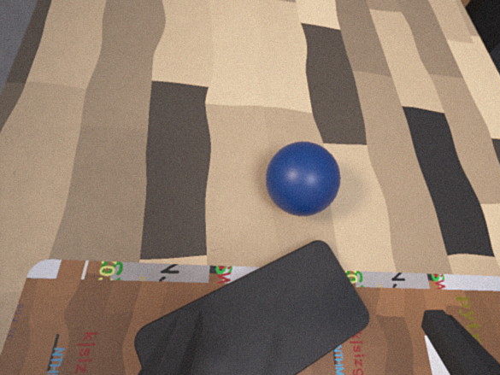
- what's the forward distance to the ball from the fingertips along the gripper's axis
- The approach-axis offset between the TCP and the ball is 115mm.
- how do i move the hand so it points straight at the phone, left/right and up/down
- Centering the claw on the phone means moving it 19mm left and 78mm down.
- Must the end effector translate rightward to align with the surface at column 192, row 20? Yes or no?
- No
